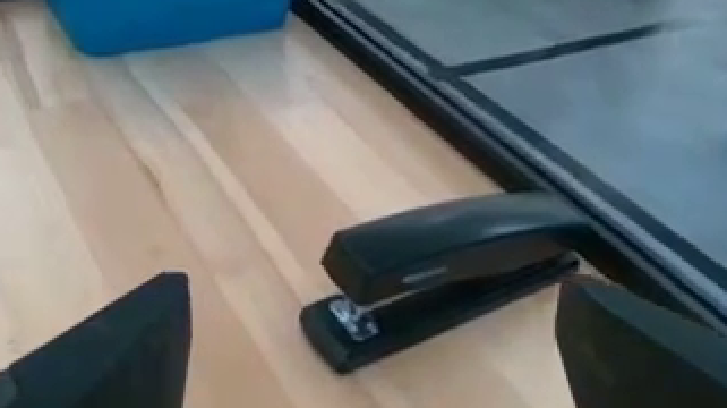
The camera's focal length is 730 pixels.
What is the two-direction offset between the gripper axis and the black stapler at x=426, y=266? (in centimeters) In the gripper's frame, pointing the fingers straight at the black stapler at x=426, y=266 calls for a shift of 3.8 centimeters right and 9.4 centimeters down.
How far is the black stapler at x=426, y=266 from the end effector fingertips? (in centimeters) The fingertips are 21.9 centimeters from the black stapler at x=426, y=266.
